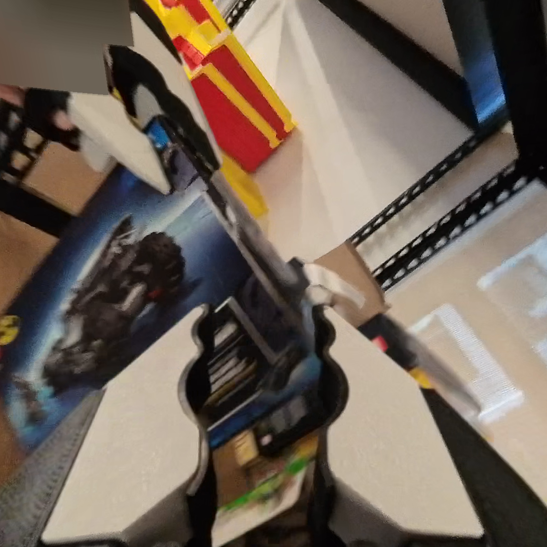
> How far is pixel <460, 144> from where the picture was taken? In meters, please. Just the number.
0.813
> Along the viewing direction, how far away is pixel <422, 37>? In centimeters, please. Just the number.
91.0
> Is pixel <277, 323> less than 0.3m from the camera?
yes
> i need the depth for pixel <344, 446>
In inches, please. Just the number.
2.9
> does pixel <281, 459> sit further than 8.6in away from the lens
yes
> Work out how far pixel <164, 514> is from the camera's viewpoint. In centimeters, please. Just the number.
6.0
